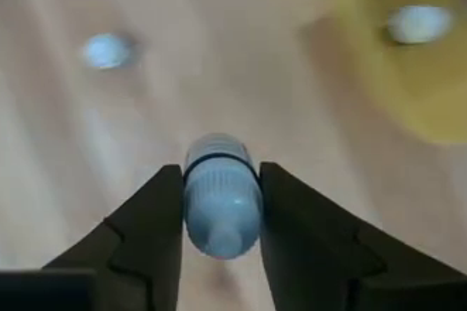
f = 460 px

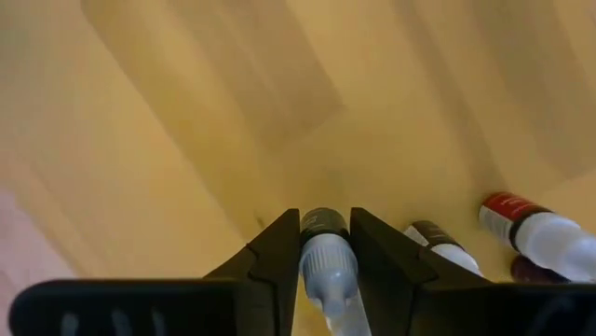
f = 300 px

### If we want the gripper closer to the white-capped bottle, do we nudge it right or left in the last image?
right

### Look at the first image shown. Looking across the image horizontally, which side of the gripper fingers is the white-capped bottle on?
left

